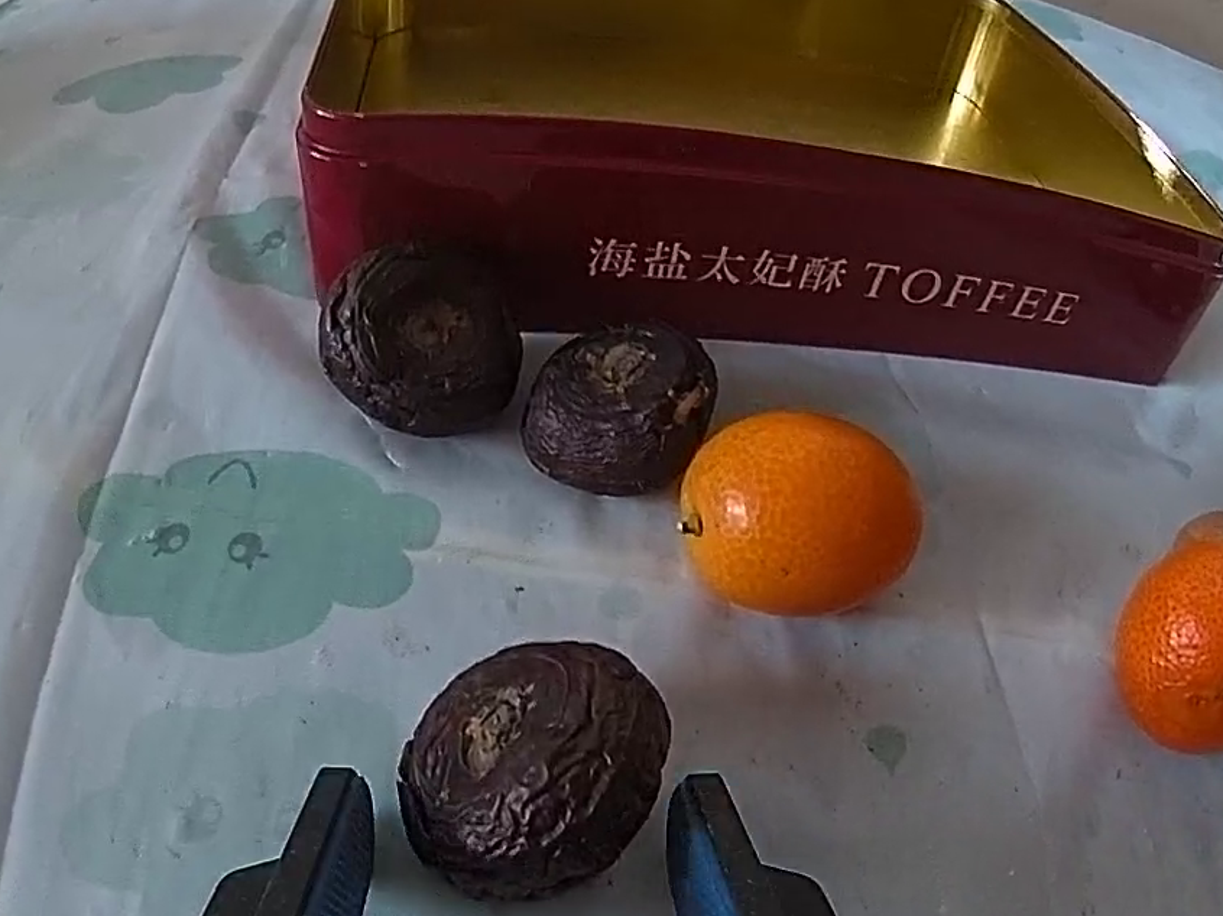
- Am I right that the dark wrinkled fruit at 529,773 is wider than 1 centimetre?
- Yes
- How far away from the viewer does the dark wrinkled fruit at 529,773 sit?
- The z-distance from the camera to the dark wrinkled fruit at 529,773 is 10.6 centimetres.
